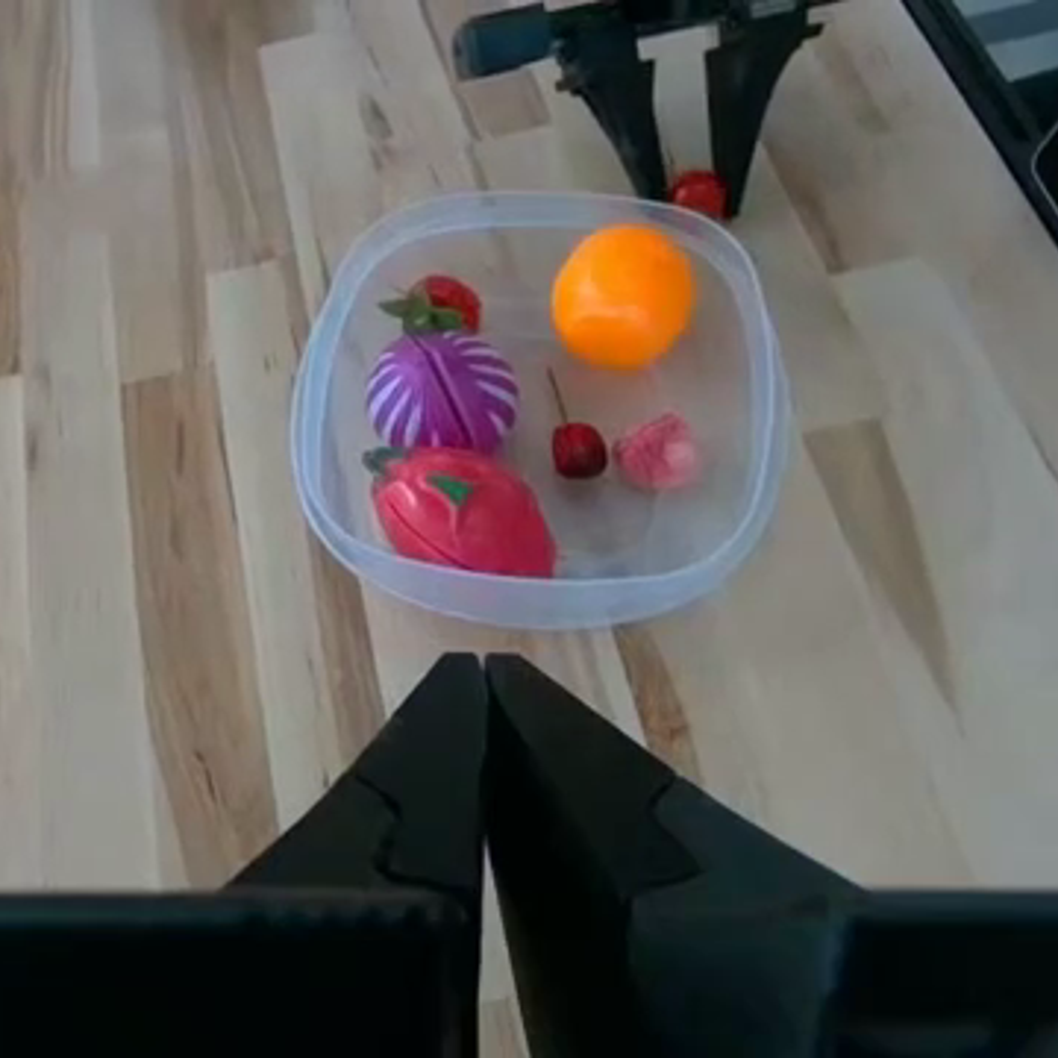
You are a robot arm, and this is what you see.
(1) Would the red fruit at pixel [456, 512] have to move rightward in the image to sit directly above or below the orange fruit at pixel [627, 280]?
Solution: Yes
(2) To carry something from the red fruit at pixel [456, 512] over to the orange fruit at pixel [627, 280], which direction in the camera image does the arm travel, left or right?
Solution: Right
(3) Which side of the photo, top or bottom, should a crop start from so that the orange fruit at pixel [627, 280] disappears before the red fruit at pixel [456, 512]?
Solution: Top
